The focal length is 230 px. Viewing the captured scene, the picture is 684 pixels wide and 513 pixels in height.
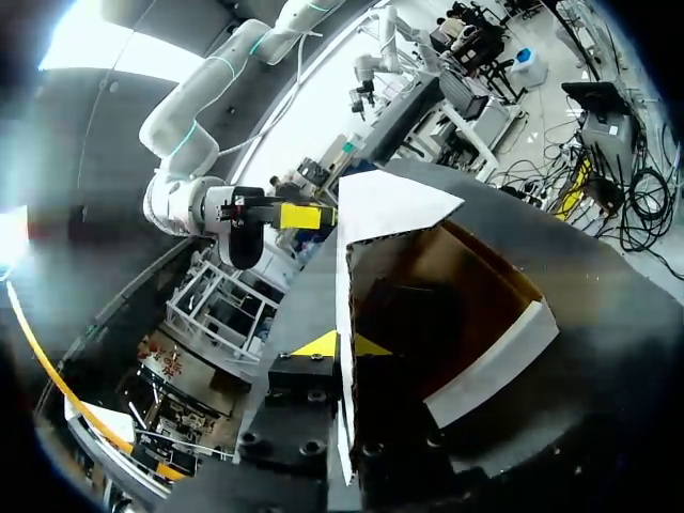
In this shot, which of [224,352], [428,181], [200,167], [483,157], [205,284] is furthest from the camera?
[205,284]

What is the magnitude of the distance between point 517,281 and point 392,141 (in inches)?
49.11

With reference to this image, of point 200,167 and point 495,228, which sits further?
point 200,167

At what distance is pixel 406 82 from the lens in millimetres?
3441

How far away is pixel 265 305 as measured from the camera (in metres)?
3.594

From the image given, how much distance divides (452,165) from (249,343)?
321.1 centimetres

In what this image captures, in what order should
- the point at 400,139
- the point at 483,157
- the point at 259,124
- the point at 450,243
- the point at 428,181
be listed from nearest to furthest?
the point at 450,243
the point at 428,181
the point at 400,139
the point at 483,157
the point at 259,124

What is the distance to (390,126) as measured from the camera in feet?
3.792

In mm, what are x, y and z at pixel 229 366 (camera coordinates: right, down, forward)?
(-1737, 1748, 2786)

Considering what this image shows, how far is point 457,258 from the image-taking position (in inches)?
6.73

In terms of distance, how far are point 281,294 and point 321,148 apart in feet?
10.195

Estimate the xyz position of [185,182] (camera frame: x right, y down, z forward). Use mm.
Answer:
(-269, -117, 303)

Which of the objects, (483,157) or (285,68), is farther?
(285,68)

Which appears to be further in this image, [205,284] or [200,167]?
[205,284]

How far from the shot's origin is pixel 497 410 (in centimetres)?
7.4

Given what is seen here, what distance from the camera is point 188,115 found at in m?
0.286

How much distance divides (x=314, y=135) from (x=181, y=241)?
363.6 cm

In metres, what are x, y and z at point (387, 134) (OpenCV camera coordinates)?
(0.247, -0.664, 1.146)

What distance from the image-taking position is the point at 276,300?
3.969 metres

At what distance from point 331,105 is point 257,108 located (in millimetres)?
1560

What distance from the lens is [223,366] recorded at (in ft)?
9.003

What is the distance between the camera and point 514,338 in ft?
0.275

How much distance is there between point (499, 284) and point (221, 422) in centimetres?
416.7
